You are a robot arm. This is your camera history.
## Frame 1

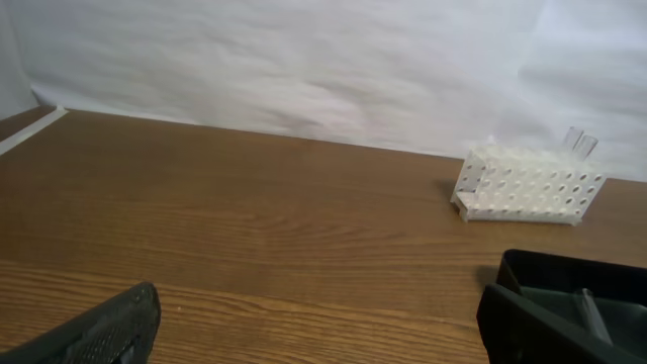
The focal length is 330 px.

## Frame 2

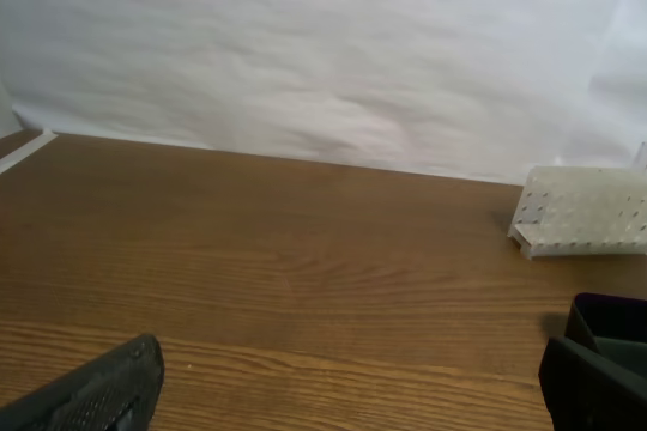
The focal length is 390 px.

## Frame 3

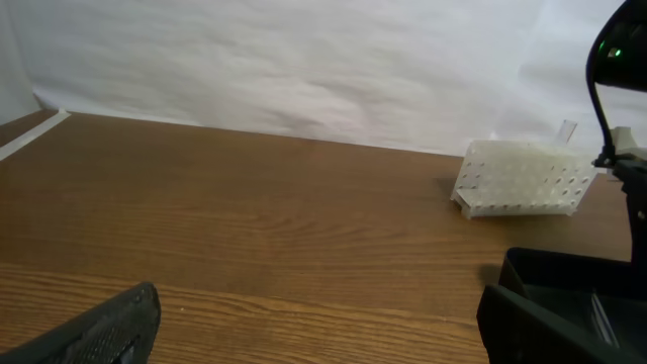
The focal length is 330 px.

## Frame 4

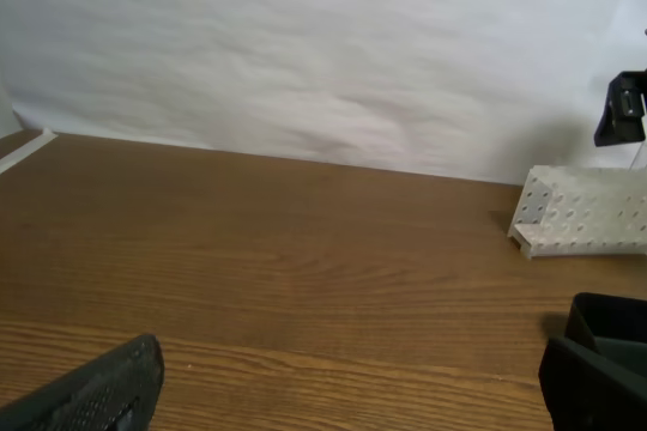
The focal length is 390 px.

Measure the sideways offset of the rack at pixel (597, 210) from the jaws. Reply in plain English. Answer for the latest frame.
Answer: Centering the tool tip on the rack at pixel (597, 210) calls for a sideways translation of 259 mm to the right.
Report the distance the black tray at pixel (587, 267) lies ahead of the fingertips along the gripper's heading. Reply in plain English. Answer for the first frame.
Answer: Counting only the direction the gripper points, the black tray at pixel (587, 267) is ahead of the jaw tips by 205 mm.
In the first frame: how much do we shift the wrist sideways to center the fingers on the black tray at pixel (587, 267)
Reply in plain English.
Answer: The left/right displacement of the black tray at pixel (587, 267) relative to the tool tip is 264 mm to the right.
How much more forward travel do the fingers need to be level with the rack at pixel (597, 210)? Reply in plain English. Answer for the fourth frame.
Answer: Along where the gripper points, the separation between its tips and the rack at pixel (597, 210) is 340 mm.
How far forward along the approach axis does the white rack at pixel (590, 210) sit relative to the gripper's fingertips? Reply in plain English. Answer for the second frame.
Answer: Moving straight along its axis, the tool tip reaches the level of the white rack at pixel (590, 210) after 339 mm.
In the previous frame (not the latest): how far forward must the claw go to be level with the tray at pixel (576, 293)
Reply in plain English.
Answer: Along where the gripper points, the separation between its tips and the tray at pixel (576, 293) is 200 mm.
